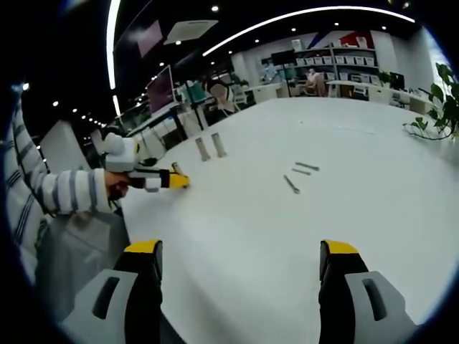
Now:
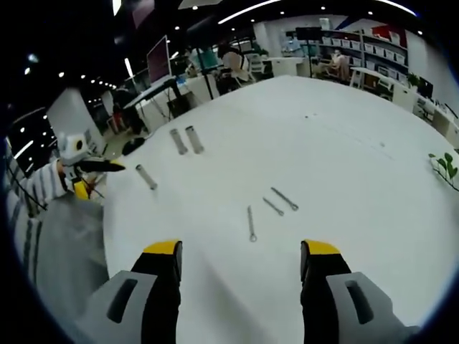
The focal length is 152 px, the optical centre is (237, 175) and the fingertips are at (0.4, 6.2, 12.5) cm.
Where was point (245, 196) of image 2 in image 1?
[270, 181]
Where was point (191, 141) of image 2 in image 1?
[215, 146]
